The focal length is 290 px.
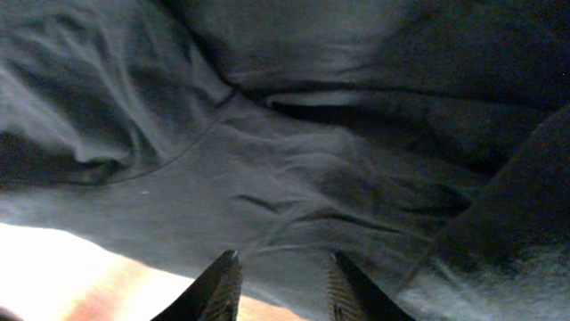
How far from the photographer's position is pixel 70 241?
26.5cm

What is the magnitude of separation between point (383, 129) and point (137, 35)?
13.1 cm

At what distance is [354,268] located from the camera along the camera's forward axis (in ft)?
0.258

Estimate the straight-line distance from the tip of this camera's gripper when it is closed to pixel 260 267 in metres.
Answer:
0.080

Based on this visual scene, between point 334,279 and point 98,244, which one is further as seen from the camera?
point 98,244

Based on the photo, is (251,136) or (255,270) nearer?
(251,136)

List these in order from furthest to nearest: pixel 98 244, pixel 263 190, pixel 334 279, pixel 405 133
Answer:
pixel 98 244
pixel 263 190
pixel 405 133
pixel 334 279

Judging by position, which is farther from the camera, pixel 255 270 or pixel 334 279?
pixel 255 270

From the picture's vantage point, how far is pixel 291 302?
6.90 inches

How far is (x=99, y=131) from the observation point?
172 millimetres

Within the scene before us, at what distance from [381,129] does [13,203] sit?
24.1 centimetres

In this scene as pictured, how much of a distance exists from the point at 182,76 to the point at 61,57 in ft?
0.253

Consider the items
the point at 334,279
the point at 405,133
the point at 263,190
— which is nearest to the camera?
the point at 334,279

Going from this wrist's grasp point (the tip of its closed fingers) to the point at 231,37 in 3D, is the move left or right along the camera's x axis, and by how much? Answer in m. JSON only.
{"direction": "left", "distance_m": 0.025}

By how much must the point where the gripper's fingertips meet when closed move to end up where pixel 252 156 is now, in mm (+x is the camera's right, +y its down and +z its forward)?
(-15, -37, 56)

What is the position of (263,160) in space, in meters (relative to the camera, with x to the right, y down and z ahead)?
(-0.010, 0.001, 0.151)

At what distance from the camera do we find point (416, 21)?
0.394 feet

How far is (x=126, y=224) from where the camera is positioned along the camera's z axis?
0.186 m

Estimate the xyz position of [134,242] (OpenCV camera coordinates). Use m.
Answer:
(-0.099, 0.055, 0.192)

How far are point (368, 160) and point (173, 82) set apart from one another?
4.30 inches

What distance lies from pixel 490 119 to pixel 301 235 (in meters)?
0.107

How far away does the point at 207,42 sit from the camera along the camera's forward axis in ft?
0.479

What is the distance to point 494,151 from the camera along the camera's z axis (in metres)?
0.125

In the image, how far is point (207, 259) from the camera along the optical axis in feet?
0.578

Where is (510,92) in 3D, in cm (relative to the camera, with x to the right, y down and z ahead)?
(9.3, -2.8, 11.7)

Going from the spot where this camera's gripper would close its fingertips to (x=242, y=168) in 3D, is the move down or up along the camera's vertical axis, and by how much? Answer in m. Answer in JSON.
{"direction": "up", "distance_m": 0.030}

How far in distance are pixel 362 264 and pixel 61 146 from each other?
0.680 feet
